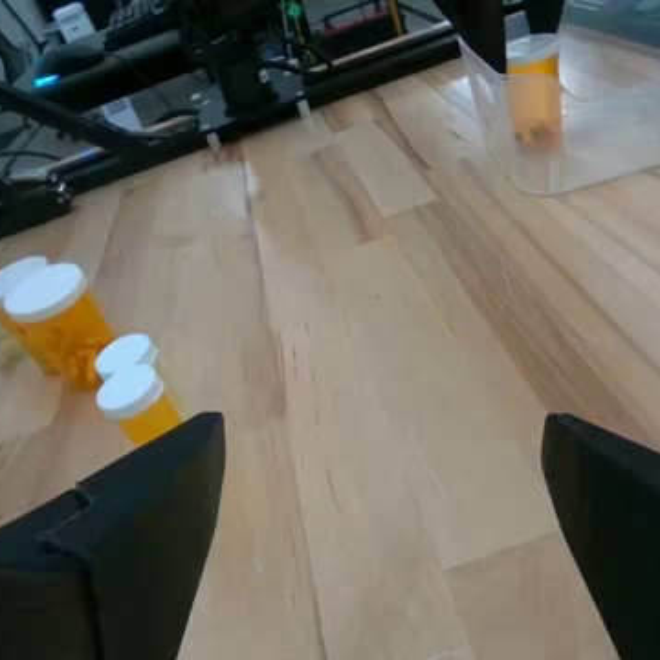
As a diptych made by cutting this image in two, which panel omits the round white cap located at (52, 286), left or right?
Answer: Right.
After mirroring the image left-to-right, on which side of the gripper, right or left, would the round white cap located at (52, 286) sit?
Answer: Right.
